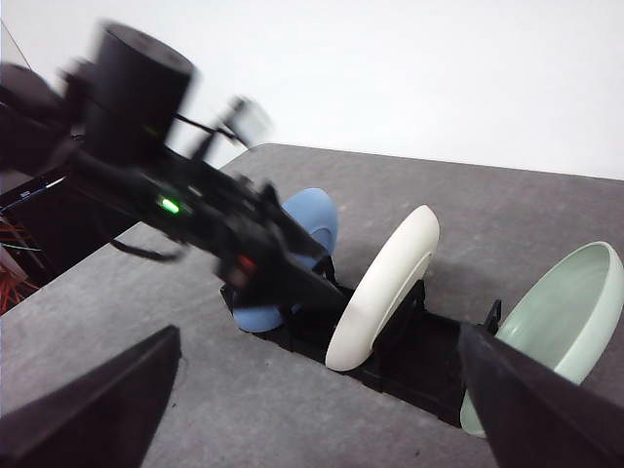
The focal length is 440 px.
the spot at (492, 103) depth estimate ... 73.0 centimeters.
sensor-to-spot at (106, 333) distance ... 68.7 centimeters.
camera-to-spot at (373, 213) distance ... 76.9 centimeters.
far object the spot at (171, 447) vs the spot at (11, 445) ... The spot at (171, 447).
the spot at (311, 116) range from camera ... 99.8 centimeters.
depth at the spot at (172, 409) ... 53.6 centimeters.
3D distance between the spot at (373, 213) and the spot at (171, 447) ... 46.7 centimeters.
